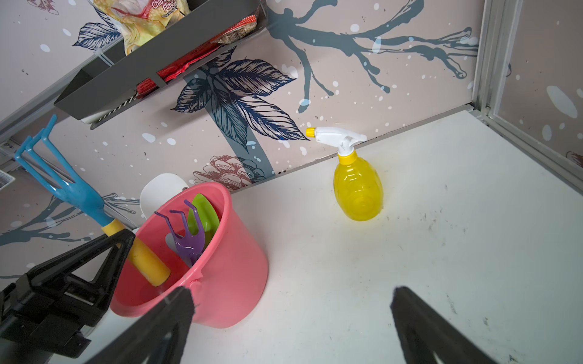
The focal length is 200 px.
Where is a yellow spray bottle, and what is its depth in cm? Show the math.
Position in the image: (357, 189)
Endpoints: (331, 126), (375, 216)
Apparent size = sqrt((375 - 331)**2 + (216 - 126)**2) = 100 px
Physical size ~ 18.3 cm
Distance from the camera = focal length * physical size / apparent size = 200 * 18.3 / 100 = 36.6 cm
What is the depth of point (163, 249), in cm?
39.4
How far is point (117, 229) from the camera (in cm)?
24.4
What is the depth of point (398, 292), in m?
0.092
